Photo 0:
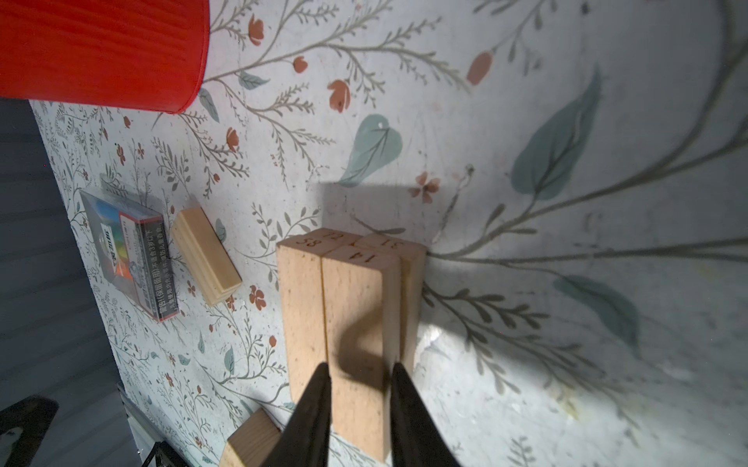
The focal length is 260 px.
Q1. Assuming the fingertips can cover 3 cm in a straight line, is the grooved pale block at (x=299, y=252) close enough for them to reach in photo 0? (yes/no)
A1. no

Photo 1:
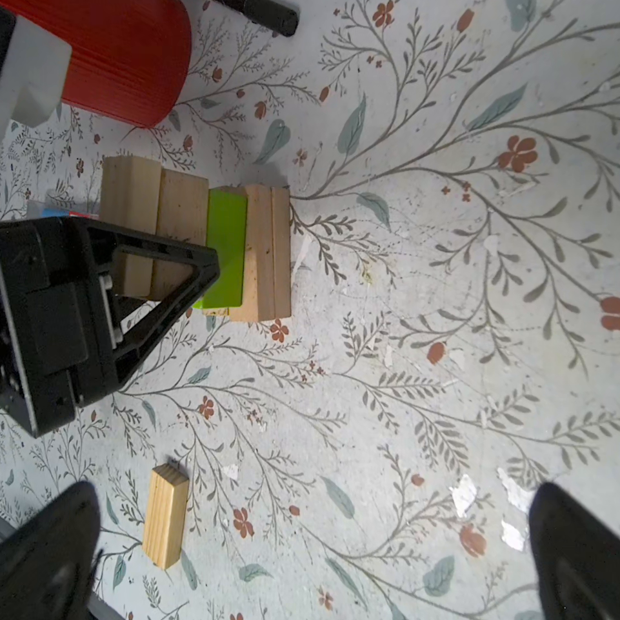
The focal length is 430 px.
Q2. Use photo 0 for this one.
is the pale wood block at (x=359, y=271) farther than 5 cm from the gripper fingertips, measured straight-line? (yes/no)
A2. no

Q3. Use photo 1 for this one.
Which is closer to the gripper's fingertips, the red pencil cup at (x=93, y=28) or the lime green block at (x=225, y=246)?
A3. the lime green block

